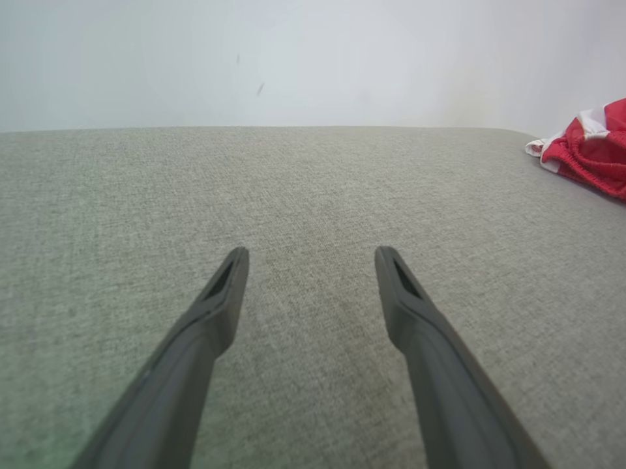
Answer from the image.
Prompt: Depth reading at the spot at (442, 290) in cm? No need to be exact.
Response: Somewhere near 14 centimetres.

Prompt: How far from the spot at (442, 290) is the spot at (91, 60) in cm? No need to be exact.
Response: Straight line: 42 centimetres.

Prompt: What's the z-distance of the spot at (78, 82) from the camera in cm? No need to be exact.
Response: The camera is 35 centimetres from the spot at (78, 82).

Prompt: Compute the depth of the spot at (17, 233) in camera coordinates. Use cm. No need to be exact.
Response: I'd say 12 centimetres.

